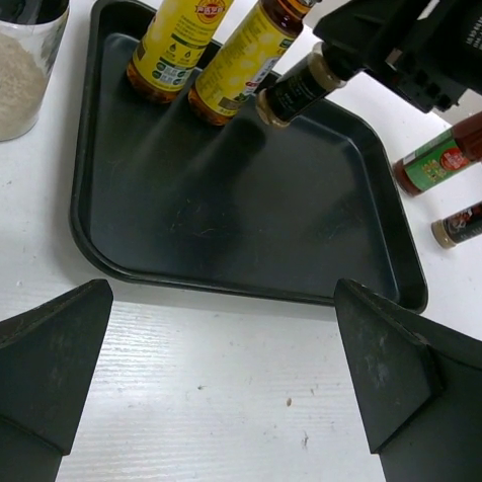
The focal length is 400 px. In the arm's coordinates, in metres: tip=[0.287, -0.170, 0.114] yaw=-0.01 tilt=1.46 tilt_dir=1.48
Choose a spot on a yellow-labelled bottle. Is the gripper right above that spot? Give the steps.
Yellow-labelled bottle: pixel (181, 30)
Where the gripper would land: (120, 352)
Error right in the picture: about -0.018 m, after correcting for the viewing angle (in raw pixels, the point is right of the landing spot)
Error up in the picture: about 0.193 m
Picture right, in the arm's axes = (cos(yaw), sin(yaw)) = (cos(-0.01), sin(-0.01)) = (1.000, -0.010)
Picture up, in the arm's axes = (-sin(yaw), cos(yaw)) = (0.010, 1.000)
Move = error right * picture right + error up * picture up = -0.018 * (1.000, -0.010) + 0.193 * (0.010, 1.000) = (-0.016, 0.193) m
New position = tip + move = (0.287, -0.170) + (-0.016, 0.193) = (0.271, 0.023) m
Distance to move = sqrt((-0.016)^2 + 0.193^2) = 0.194 m
Lined up (within 0.02 m)? 0.194 >= 0.02, so no
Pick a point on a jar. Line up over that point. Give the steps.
Jar: pixel (23, 26)
Where the gripper would land: (120, 352)
Error right in the picture: about -0.094 m
Error up in the picture: about 0.104 m
Picture right, in the arm's axes = (cos(yaw), sin(yaw)) = (cos(-0.01), sin(-0.01)) = (1.000, -0.010)
Picture up, in the arm's axes = (-sin(yaw), cos(yaw)) = (0.010, 1.000)
Move = error right * picture right + error up * picture up = -0.094 * (1.000, -0.010) + 0.104 * (0.010, 1.000) = (-0.093, 0.105) m
New position = tip + move = (0.287, -0.170) + (-0.093, 0.105) = (0.194, -0.065) m
Distance to move = sqrt((-0.093)^2 + 0.105^2) = 0.140 m
Lined up before moving (within 0.02 m)? 0.140 >= 0.02, so no
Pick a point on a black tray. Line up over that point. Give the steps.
Black tray: pixel (246, 208)
Where the gripper would land: (120, 352)
Error right in the picture: about 0.085 m
Error up in the picture: about 0.132 m
Picture right, in the arm's axes = (cos(yaw), sin(yaw)) = (cos(-0.01), sin(-0.01)) = (1.000, -0.010)
Picture up, in the arm's axes = (-sin(yaw), cos(yaw)) = (0.010, 1.000)
Move = error right * picture right + error up * picture up = 0.085 * (1.000, -0.010) + 0.132 * (0.010, 1.000) = (0.086, 0.131) m
New position = tip + move = (0.287, -0.170) + (0.086, 0.131) = (0.373, -0.039) m
Distance to move = sqrt(0.086^2 + 0.131^2) = 0.157 m
Lined up before moving (within 0.02 m)? 0.157 >= 0.02, so no
